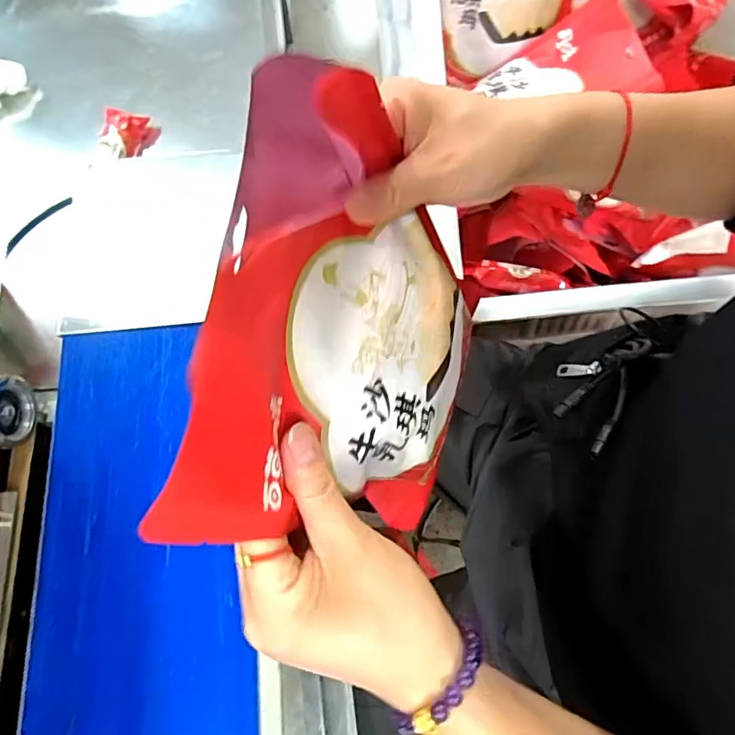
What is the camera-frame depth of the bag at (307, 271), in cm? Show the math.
Edge pixels: (360, 68), (240, 542)
True size across the line of sight ≈ 22.9 cm
Apparent size = √((360 - 240)² + (542 - 68)²) = 489 px
Focal length ≈ 500 px
Distance from the camera = focal length × true size / apparent size = 500 × 22.9 / 489 = 23.4 cm
